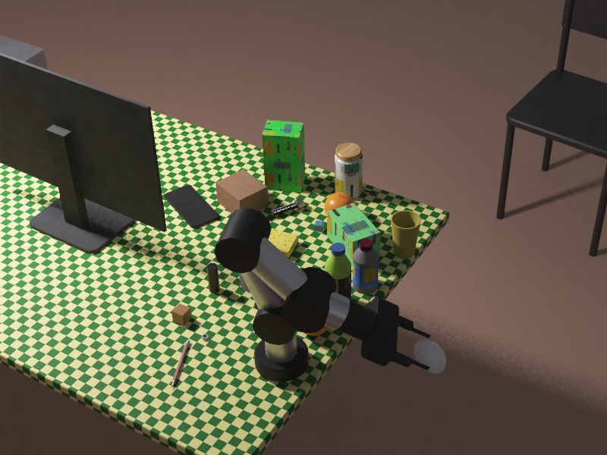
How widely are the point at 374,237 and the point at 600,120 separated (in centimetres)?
162.1

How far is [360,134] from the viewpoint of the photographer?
4.48m

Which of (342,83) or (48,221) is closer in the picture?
(48,221)

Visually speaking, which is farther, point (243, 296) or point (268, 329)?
point (243, 296)

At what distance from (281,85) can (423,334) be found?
2868 millimetres

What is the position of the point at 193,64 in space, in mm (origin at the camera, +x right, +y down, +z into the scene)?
(-518, -769, 4965)

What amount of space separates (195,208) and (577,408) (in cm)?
144.6

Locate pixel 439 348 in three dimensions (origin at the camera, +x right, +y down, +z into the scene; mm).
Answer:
(269, 239, 2077)

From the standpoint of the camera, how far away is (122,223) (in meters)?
2.56

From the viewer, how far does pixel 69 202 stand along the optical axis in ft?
8.22

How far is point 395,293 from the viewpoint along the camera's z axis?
12.154 feet

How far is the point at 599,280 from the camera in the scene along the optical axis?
146.88 inches

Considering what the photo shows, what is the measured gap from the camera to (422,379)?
11.103 ft

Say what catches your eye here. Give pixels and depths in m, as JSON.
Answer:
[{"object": "monitor", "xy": [80, 154], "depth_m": 2.418}, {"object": "bolt", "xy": [288, 207], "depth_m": 2.578}]

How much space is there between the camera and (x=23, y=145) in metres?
2.53

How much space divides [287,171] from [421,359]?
741mm

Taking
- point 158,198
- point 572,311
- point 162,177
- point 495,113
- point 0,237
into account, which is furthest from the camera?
point 495,113

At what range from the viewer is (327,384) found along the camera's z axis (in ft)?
11.07
